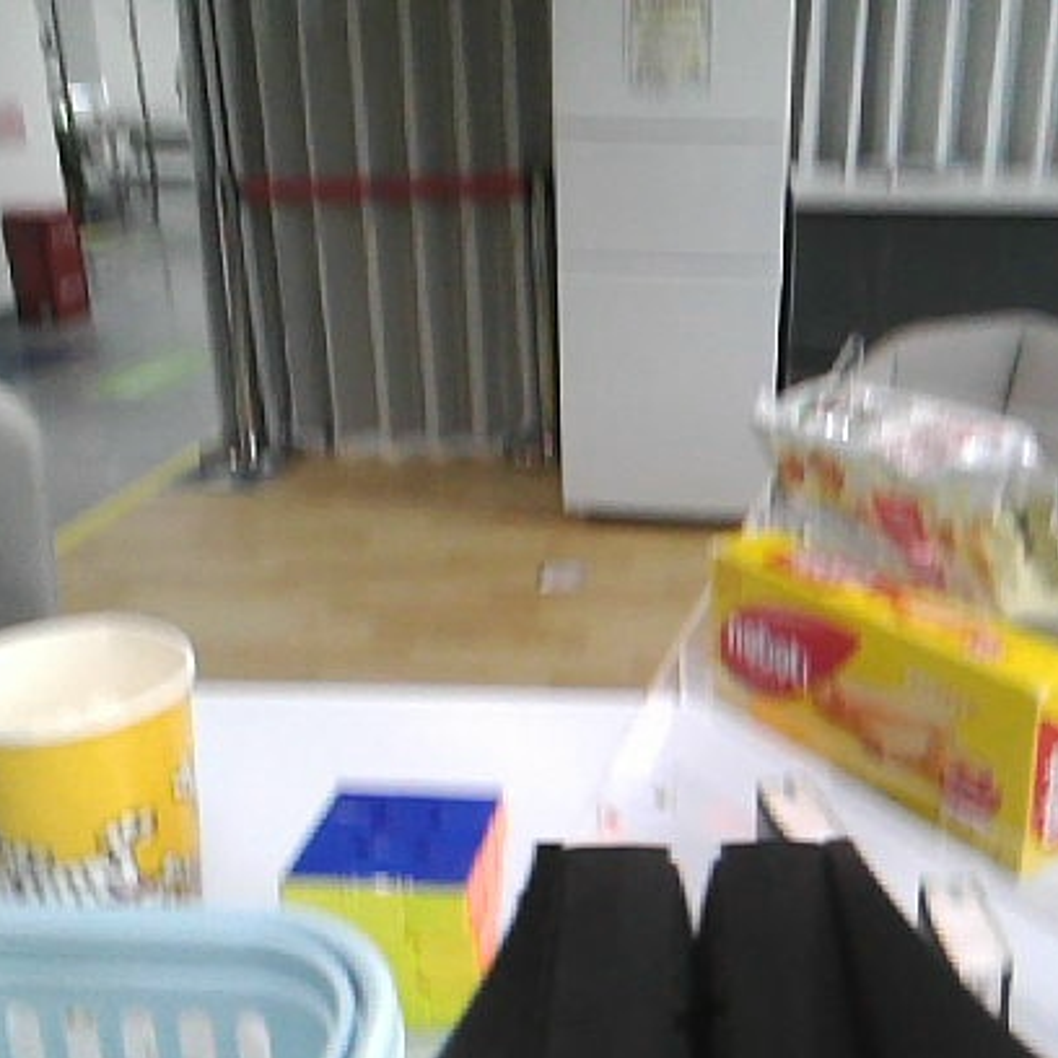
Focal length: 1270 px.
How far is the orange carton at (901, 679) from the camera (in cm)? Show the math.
Physical size ≈ 8.5 cm
Edge pixels: (863, 777), (934, 596)
Apparent size = sqrt((934 - 863)^2 + (777 - 596)^2) = 194 px
Distance = focal length * physical size / apparent size = 1270 * 8.5 / 194 = 55.6 cm
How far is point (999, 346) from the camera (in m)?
1.617
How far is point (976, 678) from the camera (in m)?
0.494
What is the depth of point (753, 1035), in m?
0.087
